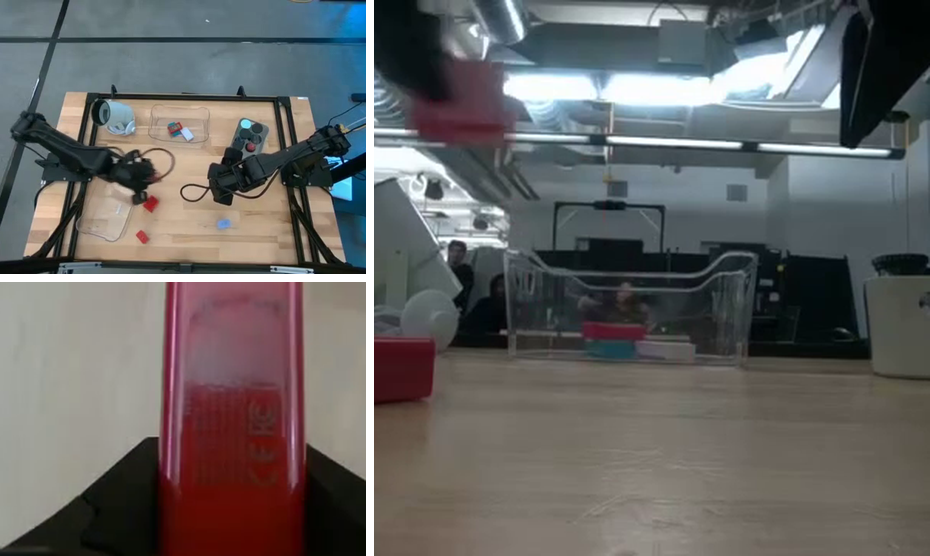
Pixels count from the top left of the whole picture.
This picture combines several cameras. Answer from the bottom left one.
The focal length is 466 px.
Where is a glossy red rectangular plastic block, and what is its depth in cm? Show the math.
Location: (231, 408)
Endpoints: (163, 416), (303, 416)
Size in pixels = 303 - 163 = 140 px
True size ≈ 2.6 cm
Depth = focal length · true size / size in pixels = 466 · 2.6 / 140 = 8.7 cm
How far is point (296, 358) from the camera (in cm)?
8.6
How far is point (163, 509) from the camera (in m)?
0.085
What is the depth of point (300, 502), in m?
0.085
